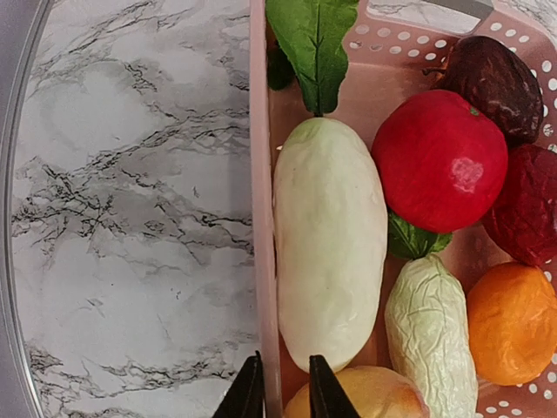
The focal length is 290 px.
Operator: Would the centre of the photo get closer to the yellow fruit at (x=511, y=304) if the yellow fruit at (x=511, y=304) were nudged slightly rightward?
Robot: no
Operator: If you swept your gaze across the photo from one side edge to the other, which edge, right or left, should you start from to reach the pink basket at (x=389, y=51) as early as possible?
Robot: right
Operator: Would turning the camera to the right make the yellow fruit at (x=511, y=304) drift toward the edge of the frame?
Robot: no
